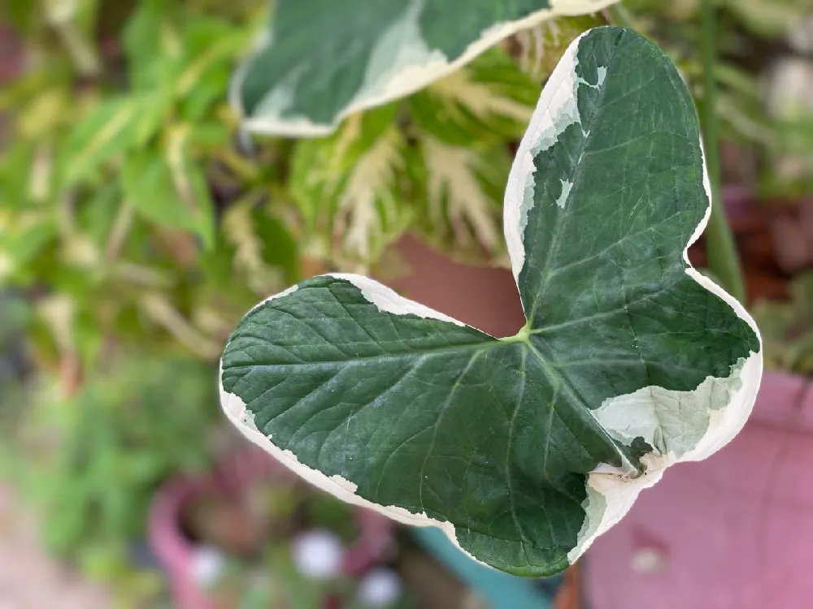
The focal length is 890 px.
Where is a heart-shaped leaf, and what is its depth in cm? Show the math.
Pixel: (546, 381)
Opposite edges: (343, 498), (705, 186)
Apparent size = sqrt((705 - 343)^2 + (498 - 186)^2) = 478 px
Real size: about 15.5 cm
Depth = focal length * real size / apparent size = 890 * 15.5 / 478 = 28.9 cm
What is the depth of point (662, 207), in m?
0.277
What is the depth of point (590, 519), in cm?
28.5
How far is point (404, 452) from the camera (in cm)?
29.0
